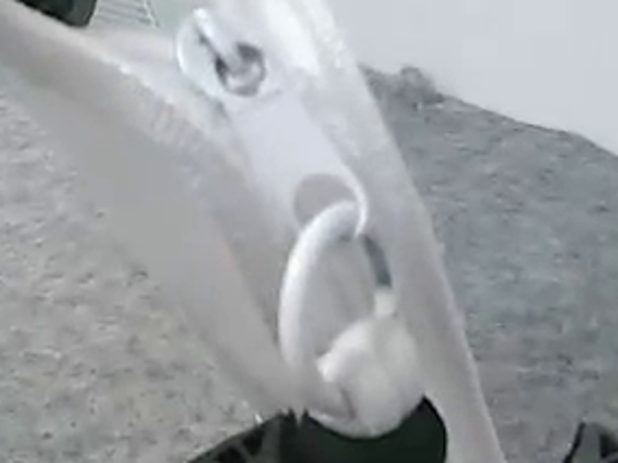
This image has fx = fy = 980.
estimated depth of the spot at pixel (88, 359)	32 cm.
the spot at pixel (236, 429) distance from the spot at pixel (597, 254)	15 cm.
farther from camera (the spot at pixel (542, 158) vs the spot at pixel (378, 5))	The spot at pixel (378, 5).
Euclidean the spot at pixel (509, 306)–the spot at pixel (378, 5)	29 cm.
